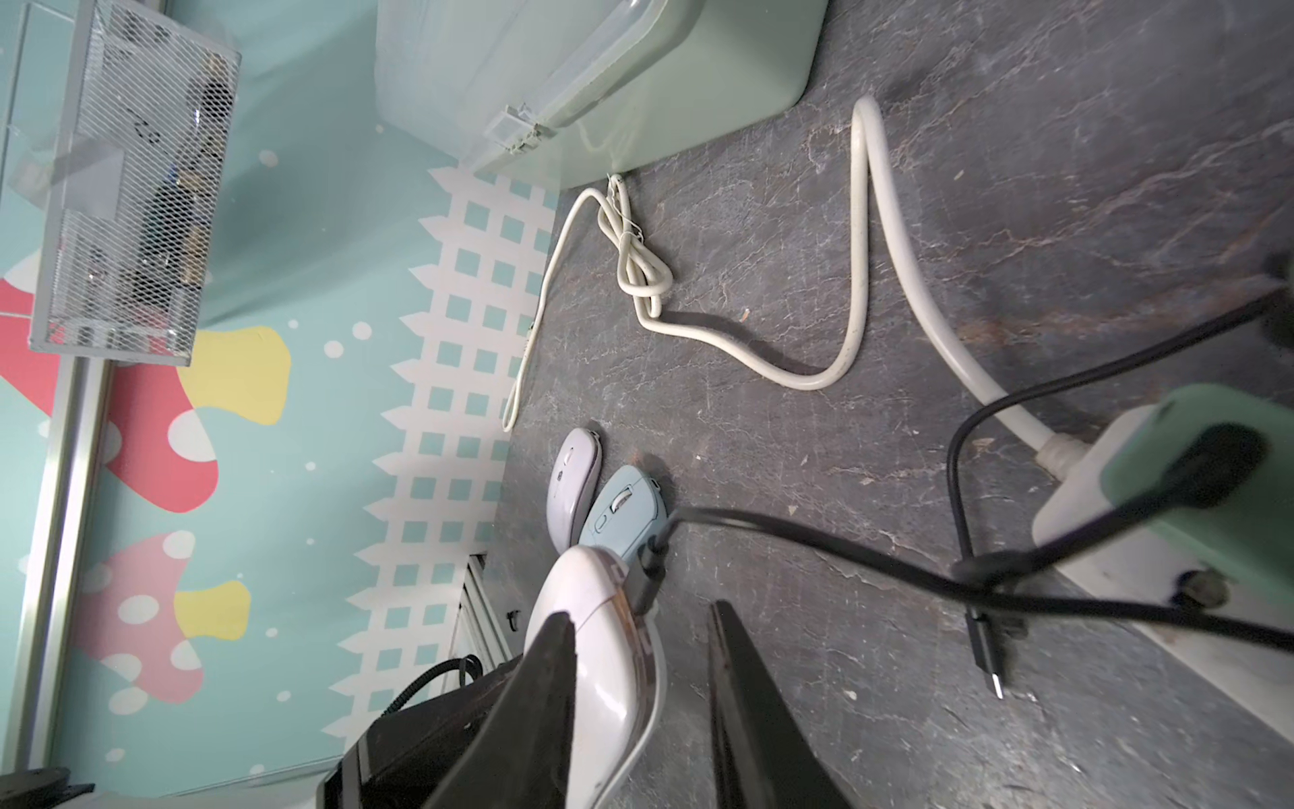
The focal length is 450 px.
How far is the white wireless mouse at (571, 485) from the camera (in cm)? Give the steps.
True span ≈ 10.8 cm
Endpoints: (554, 547), (587, 430)
Apparent span = √((587 − 554)² + (547 − 430)²) = 122 px
Depth = focal length × true span / apparent span = 450 × 10.8 / 122 = 39.8 cm
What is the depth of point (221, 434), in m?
0.516
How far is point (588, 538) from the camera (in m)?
0.328
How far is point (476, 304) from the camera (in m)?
0.637
